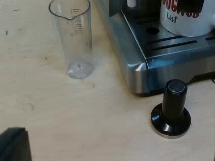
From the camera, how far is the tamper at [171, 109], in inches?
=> 13.9 in.
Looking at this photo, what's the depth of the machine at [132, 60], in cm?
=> It's roughly 39.5 cm from the lens.
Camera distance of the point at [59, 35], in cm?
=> Close to 39.1 cm.
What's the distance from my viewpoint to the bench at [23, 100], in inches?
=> It's 16.6 in away.
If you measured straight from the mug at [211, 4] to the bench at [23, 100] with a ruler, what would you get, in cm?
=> Best guess: 27.5 cm.
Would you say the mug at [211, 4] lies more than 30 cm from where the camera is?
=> yes
